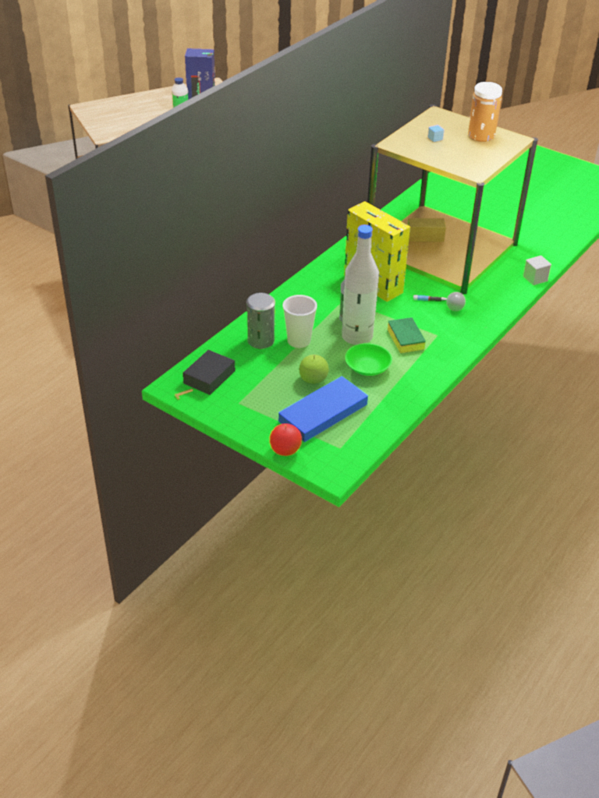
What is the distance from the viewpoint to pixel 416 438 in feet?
11.68

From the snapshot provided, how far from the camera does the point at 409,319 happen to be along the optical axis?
2486 millimetres

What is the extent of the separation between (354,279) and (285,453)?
18.11 inches

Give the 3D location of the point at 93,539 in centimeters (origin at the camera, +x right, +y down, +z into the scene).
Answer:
(-64.4, 43.9, 318.9)

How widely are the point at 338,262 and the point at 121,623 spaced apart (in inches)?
47.71

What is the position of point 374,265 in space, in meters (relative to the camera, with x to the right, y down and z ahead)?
(0.172, -0.306, 2.338)

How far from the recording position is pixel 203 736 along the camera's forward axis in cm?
269.3

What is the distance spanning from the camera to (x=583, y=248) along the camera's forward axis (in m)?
2.79

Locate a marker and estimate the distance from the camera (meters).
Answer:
(429, 298), 2.584 meters

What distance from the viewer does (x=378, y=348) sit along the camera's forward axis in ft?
7.89

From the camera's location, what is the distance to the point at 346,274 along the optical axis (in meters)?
2.35

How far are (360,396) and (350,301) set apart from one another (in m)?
0.25

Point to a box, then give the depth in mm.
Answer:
(427,229), 2743 mm

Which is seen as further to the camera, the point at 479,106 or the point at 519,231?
the point at 519,231

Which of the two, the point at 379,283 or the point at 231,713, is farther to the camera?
the point at 231,713

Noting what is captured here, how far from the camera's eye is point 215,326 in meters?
2.81

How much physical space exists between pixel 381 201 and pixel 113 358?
122.5cm

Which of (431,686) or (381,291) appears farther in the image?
(431,686)

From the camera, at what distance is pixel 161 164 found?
2.33 metres
